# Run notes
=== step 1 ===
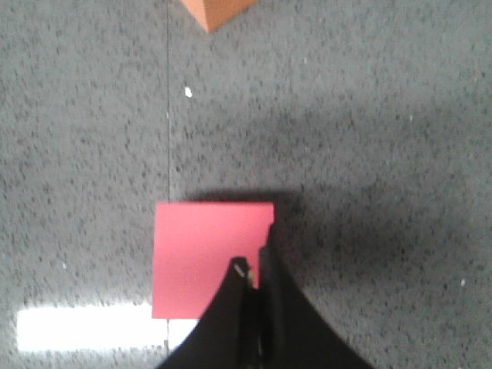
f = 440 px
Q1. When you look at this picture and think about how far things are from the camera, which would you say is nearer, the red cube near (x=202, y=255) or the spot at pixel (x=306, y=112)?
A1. That would be the red cube near (x=202, y=255).

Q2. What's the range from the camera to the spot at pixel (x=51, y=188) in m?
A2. It's about 0.292 m away.

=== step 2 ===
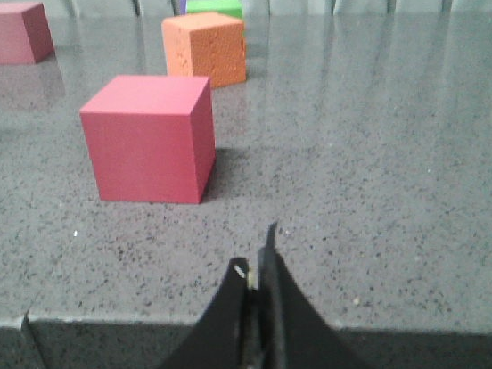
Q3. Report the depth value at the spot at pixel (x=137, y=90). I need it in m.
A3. Approximately 0.265 m.

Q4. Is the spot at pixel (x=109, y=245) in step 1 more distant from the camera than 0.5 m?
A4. No.

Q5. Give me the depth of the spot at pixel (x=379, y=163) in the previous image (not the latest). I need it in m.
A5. It's about 0.294 m away.

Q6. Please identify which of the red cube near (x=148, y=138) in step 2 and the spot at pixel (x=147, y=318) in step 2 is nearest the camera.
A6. The spot at pixel (x=147, y=318) in step 2 is closer.

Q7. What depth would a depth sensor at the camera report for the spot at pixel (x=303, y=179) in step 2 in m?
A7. The spot at pixel (x=303, y=179) in step 2 sits about 0.285 m away.

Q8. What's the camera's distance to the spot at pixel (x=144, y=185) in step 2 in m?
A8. Looks like 0.261 m.

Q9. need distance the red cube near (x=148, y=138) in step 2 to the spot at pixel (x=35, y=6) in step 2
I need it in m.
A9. It comes to 0.382 m.

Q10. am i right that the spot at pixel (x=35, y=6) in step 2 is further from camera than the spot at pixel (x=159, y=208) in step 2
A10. Yes.

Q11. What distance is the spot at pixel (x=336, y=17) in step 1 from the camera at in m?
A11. Depth: 0.309 m.

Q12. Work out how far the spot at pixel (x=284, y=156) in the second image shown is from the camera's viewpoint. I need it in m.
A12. About 0.313 m.

